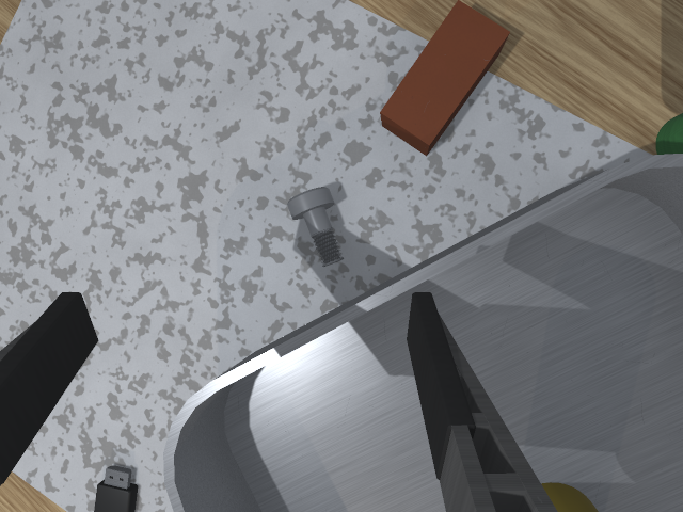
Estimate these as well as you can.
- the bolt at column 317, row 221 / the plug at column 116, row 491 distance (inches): 7
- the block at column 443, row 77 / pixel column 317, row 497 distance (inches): 9
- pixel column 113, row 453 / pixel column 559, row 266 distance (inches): 10
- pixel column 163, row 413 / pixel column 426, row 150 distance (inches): 8
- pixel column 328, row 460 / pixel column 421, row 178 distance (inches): 6
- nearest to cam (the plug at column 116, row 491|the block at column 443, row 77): block
